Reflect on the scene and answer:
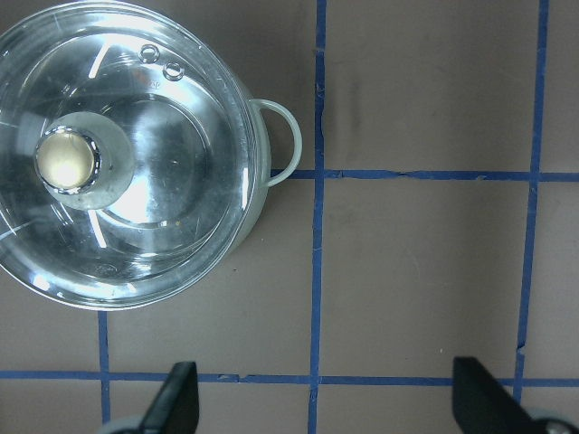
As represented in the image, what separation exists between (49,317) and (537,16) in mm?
630

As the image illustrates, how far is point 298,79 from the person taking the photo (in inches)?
17.68

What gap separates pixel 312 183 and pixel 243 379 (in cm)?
23.9

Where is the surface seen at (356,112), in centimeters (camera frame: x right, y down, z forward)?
(7.0, -11.2, 45.2)

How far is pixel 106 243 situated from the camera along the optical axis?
1.270 ft

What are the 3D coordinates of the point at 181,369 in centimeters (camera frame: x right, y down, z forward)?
(-3.6, 5.0, 13.8)

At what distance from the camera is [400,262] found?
0.47 m

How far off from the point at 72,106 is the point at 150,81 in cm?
9.0

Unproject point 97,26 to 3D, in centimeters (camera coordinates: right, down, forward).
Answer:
(-15.2, -15.0, 32.9)

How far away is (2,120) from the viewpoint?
345 mm

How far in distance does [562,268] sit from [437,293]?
14.1cm

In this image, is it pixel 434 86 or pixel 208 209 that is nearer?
pixel 208 209

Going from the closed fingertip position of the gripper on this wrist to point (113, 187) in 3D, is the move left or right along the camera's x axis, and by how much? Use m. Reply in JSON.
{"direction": "left", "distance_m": 0.136}

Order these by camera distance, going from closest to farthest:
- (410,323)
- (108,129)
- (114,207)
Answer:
(108,129), (114,207), (410,323)

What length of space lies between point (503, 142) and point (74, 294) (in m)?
0.44

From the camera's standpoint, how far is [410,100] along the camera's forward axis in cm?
45.0

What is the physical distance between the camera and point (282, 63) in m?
0.45

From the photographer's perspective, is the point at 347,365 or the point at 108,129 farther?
the point at 347,365

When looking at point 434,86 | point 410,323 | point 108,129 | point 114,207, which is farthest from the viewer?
point 410,323

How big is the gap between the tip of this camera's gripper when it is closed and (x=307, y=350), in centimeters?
33.5

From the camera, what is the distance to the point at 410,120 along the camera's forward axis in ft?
1.48

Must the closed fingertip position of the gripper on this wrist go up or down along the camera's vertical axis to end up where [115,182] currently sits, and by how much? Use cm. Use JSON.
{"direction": "up", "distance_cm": 8.2}

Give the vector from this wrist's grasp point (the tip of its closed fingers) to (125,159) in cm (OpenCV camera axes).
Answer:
(-12.9, -9.8, 13.6)

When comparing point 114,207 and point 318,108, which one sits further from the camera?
point 318,108

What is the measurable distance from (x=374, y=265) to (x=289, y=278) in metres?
0.10

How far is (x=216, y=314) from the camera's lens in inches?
18.83

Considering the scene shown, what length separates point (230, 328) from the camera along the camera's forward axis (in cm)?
48.0
